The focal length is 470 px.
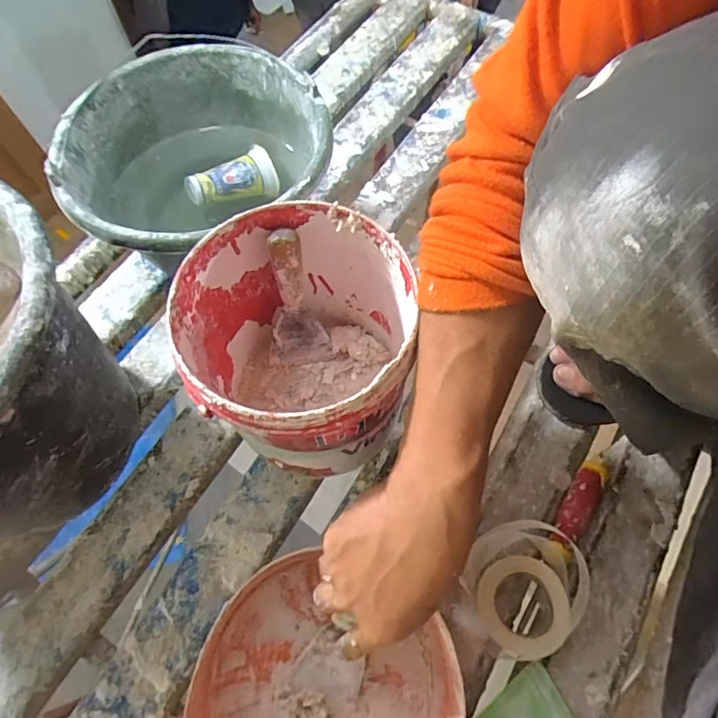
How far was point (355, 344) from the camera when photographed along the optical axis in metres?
0.485

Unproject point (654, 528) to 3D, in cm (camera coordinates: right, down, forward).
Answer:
(28.2, 16.2, 44.8)

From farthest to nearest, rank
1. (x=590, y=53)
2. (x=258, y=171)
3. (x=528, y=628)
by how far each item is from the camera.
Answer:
1. (x=258, y=171)
2. (x=528, y=628)
3. (x=590, y=53)

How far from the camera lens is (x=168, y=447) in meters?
0.477

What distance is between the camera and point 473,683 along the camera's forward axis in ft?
1.315

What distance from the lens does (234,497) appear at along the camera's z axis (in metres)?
0.456

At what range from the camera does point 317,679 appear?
37.3 centimetres

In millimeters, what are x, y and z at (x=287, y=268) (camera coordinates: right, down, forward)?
(-59, -75, 390)

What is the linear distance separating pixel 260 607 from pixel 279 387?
20.3cm

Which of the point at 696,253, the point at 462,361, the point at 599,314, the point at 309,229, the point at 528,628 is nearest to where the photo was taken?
the point at 696,253

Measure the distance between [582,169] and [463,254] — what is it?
0.109 meters

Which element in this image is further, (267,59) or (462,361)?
(267,59)

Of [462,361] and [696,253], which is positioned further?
[462,361]

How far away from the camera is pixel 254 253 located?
1.290ft

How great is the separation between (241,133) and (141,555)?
45.0 cm

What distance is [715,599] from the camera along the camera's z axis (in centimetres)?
38.2

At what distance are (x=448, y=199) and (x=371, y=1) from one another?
0.740 metres

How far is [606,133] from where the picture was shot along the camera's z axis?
15.7cm

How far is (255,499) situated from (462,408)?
26.0 cm

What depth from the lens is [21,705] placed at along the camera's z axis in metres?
0.387

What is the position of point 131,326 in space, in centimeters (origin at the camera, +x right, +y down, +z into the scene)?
(-26.4, -3.7, 54.4)

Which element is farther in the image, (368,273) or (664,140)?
(368,273)

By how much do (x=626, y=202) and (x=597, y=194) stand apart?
12 mm
